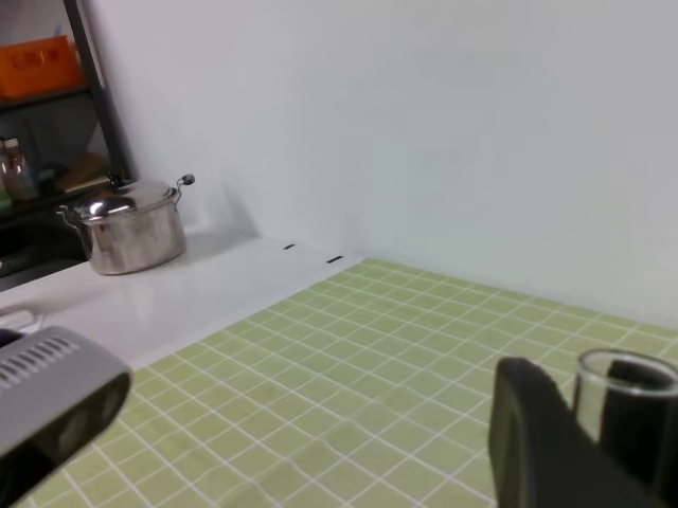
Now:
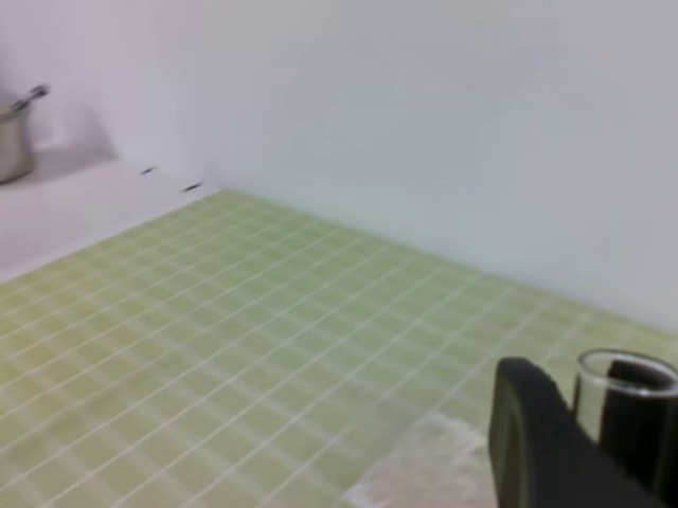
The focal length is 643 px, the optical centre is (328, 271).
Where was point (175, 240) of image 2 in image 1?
[325, 310]
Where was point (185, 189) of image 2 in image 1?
[329, 261]
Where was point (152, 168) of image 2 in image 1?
[293, 244]
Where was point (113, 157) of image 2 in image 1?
[256, 235]
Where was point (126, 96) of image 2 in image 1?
[268, 176]
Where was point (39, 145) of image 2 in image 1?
[188, 229]
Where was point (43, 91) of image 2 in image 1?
[189, 180]
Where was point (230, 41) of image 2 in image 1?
[373, 109]
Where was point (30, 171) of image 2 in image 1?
[180, 253]
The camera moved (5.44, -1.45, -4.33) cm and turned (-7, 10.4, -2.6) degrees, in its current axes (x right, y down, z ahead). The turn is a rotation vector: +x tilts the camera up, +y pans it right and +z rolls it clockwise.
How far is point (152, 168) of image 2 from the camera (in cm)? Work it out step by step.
In image 1: (293, 244)
Lens distortion: small
Corrected for the turn = (293, 244) rotated by (7, -10.4, 2.6) degrees = (175, 158)
Parallax in x = 175 - 152 = 23 px
Pixels from centre = 175 - 328 = -153 px
Depth = (focal length · move right - pixels from centre · move ahead) / parallax = (643 · 5.44 - (-153) · (-4.33)) / 23 = (3497.92 - 662.49) / 23 = 2835.43 / 23 = 123.3 cm
